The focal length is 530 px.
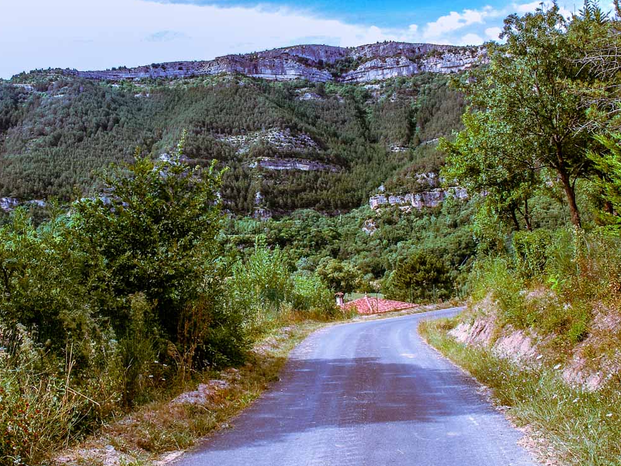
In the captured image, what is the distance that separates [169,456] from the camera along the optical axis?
6.12 metres

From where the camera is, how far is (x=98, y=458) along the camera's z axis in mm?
5407

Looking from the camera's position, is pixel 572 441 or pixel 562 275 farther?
pixel 562 275

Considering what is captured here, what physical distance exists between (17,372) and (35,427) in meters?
1.14

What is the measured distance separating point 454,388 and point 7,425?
25.1ft

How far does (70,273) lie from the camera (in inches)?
339

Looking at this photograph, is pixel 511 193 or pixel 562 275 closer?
pixel 562 275

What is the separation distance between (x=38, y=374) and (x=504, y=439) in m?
5.51

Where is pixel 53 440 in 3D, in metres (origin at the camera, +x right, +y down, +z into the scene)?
(-2.82, 2.28, 5.68)

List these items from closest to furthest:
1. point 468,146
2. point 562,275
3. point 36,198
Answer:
point 562,275 < point 468,146 < point 36,198

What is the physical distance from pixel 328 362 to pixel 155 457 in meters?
8.98

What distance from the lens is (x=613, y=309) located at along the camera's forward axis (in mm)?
9414

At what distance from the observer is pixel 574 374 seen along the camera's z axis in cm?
907

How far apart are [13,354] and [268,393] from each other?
15.6 ft

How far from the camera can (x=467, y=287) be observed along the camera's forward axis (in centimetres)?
4636

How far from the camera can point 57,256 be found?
862cm

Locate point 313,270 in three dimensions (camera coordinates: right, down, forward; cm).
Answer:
(0, 497, 7293)

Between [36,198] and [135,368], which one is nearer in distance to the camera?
[135,368]

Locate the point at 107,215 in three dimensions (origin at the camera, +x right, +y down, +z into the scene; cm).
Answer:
(-400, -34, 1003)

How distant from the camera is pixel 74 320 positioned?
763cm

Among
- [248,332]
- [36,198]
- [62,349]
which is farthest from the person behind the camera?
[36,198]

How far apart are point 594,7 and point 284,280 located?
857 inches

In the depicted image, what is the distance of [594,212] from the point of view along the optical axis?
19165 millimetres
